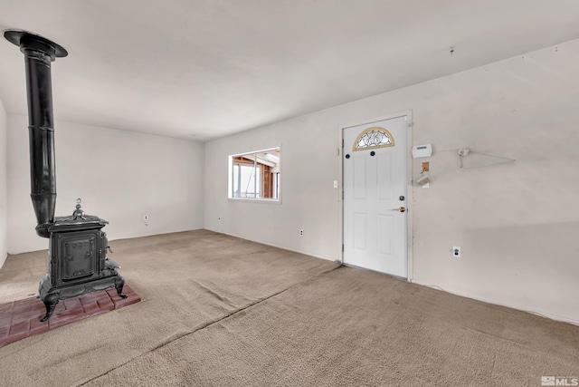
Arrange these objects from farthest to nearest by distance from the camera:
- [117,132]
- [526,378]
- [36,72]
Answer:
[117,132], [36,72], [526,378]

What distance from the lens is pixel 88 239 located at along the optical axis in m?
2.36

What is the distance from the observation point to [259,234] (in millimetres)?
5242

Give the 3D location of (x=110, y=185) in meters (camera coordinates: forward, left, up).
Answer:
(5.26, 3.98, 0.18)

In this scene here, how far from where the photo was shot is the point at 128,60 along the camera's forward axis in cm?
246

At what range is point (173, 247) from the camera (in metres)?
4.72

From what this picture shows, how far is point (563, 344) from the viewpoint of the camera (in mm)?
1858

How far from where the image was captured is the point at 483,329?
2070 millimetres

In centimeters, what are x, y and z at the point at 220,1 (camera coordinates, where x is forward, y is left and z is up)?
(170, 50, 138)

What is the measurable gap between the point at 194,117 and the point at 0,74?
231 centimetres

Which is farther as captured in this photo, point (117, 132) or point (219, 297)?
point (117, 132)

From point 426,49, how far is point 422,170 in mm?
1353

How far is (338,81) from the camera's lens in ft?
9.65

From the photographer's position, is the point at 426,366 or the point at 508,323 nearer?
the point at 426,366

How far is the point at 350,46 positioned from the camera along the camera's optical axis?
88.0 inches

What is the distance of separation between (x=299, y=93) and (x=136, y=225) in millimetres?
4952

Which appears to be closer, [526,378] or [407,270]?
[526,378]

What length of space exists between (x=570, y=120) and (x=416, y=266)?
2.04m

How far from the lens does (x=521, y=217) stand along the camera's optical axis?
2.39 metres

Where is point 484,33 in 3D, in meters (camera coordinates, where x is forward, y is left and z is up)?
(2.05, -1.69, 1.38)

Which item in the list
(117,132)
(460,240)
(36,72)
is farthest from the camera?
(117,132)

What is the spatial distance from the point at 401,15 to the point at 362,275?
9.65 feet

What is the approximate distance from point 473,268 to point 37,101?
4742 millimetres
